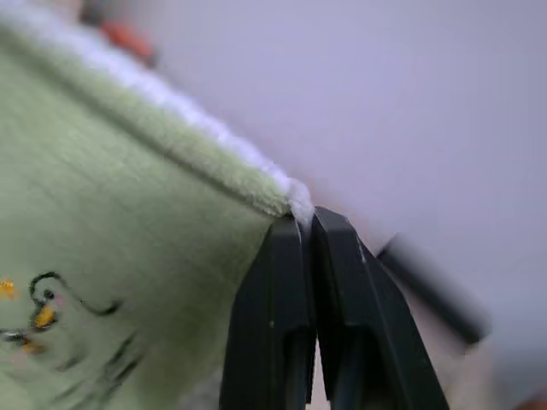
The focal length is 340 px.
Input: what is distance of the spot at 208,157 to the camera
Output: 90 mm
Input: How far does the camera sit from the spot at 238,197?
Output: 90 mm
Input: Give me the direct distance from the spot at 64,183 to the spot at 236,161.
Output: 62 mm
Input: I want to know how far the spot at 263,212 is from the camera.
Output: 90 mm
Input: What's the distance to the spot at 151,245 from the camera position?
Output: 99 mm
